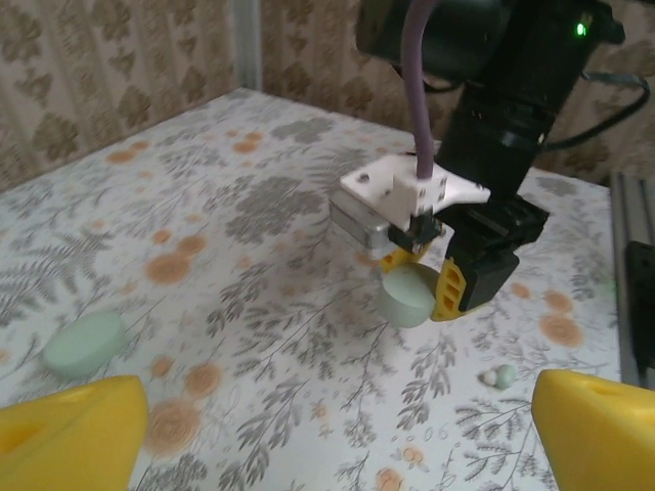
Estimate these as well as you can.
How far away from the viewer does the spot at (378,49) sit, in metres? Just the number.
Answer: 0.190
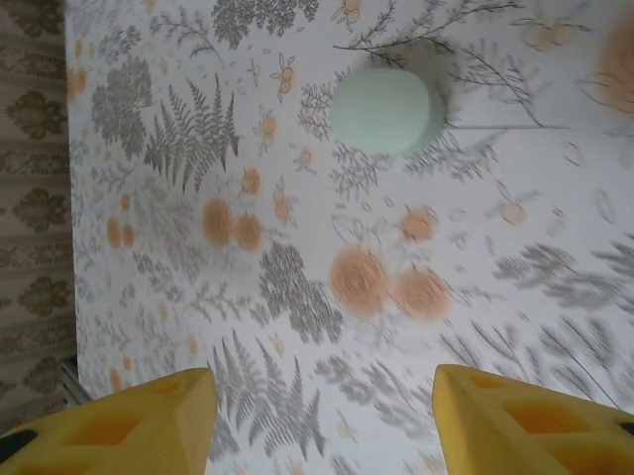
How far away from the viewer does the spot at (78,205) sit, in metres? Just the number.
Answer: 0.538
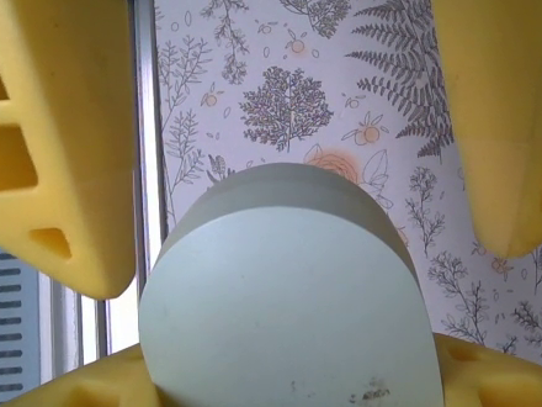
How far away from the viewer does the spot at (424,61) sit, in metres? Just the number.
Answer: 0.324
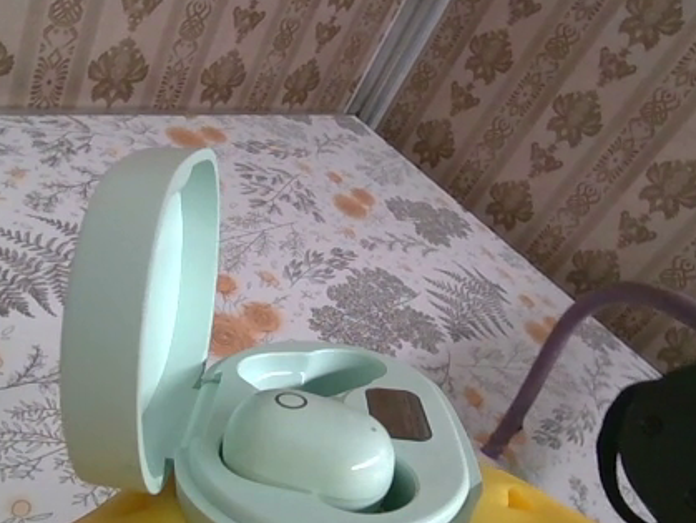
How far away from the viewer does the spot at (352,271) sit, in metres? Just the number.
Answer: 0.592
